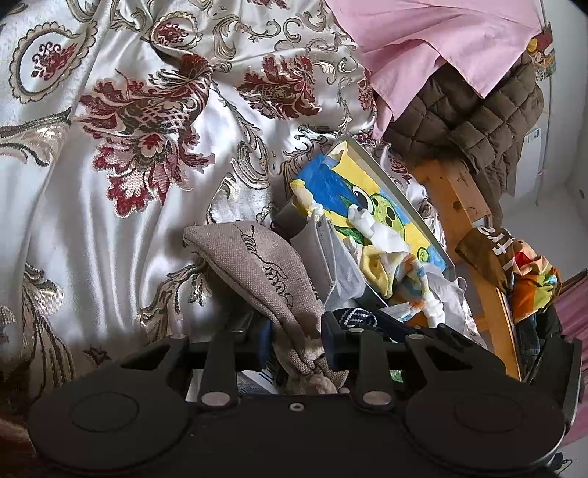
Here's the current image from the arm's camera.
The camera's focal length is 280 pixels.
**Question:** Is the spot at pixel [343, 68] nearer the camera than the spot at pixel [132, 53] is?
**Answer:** no

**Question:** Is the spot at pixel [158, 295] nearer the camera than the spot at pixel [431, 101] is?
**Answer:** yes

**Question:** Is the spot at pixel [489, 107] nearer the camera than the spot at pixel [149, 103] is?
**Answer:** no

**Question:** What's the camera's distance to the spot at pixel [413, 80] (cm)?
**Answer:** 59.3 centimetres

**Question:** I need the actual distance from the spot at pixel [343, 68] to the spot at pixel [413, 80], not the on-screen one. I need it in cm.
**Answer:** 28.9 centimetres

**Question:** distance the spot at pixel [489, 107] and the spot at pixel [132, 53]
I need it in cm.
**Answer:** 86.8 centimetres

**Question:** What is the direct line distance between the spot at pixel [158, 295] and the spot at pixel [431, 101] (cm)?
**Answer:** 86.8 centimetres

